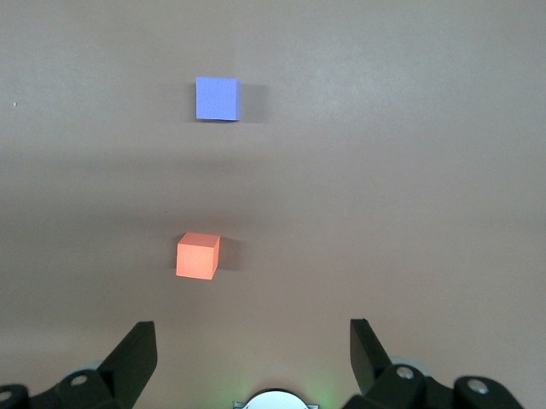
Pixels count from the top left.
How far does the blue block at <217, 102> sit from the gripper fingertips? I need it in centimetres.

Approximately 39.6 cm.

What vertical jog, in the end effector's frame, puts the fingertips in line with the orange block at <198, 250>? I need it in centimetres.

Go 6.0 cm down.

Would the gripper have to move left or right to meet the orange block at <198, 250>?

It's left for the orange block at <198, 250>.

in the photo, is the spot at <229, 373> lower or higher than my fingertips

The spot at <229, 373> is lower in the photo.

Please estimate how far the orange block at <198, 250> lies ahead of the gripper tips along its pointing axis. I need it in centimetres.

38.4 cm or so.

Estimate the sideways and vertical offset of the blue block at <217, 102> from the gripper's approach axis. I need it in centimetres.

Go 7.2 cm left and 17.4 cm up.

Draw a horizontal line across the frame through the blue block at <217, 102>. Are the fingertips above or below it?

In the frame, the fingertips are below the blue block at <217, 102>.

